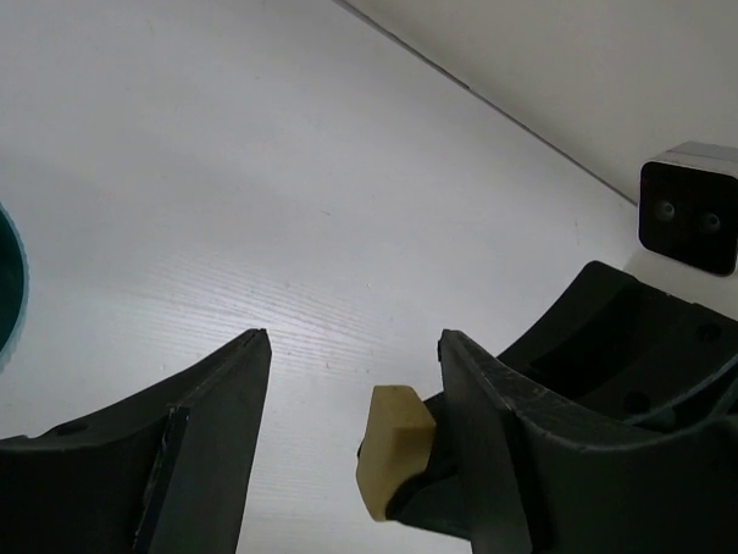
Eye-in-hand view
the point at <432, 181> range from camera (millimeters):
574
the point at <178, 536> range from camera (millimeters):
79
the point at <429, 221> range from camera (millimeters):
553
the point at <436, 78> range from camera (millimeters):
635
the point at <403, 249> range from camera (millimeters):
516
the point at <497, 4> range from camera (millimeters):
573
